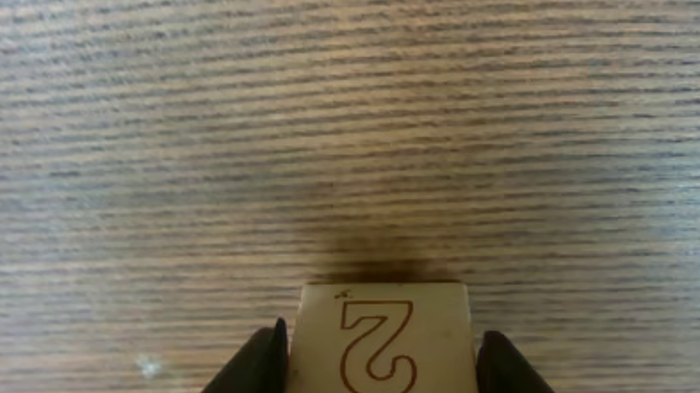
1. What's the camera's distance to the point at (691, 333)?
Around 4.4 in.
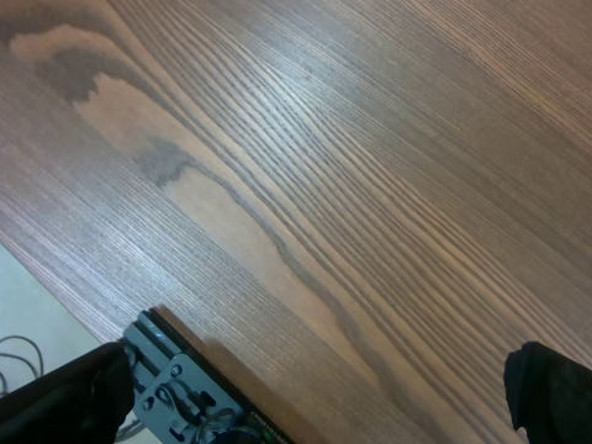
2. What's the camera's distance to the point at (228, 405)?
Around 13.1 in.
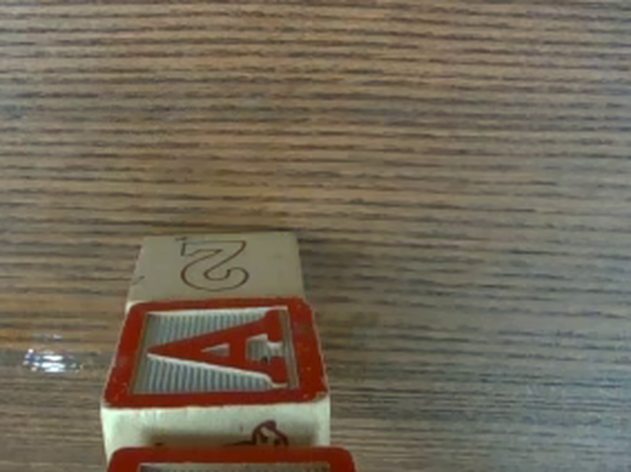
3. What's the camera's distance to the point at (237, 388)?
Around 3.7 in.
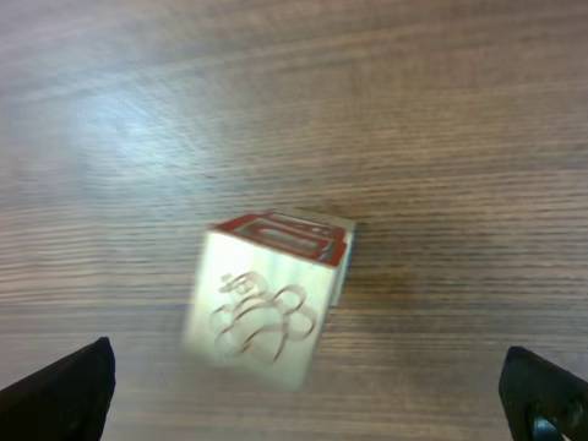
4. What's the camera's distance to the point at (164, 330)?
Around 7.8 in.
